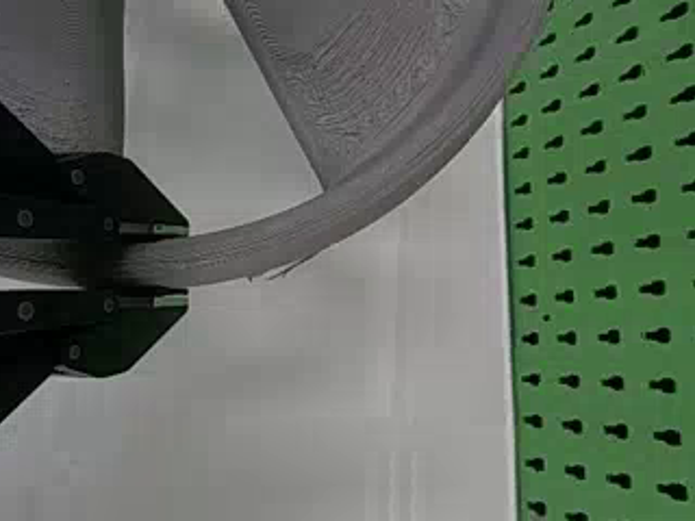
A string stretched from pixel (674, 463) to the white table near (348, 400) would measure 13 inches.
From the viewpoint of this photo, the white table near (348, 400) is 17 inches away.
Measured point to point, pixel (526, 146) and the green pegboard near (620, 315) are 10 inches apart.
The nearer to the camera, of pixel (107, 439) and the green pegboard near (620, 315), is pixel (107, 439).
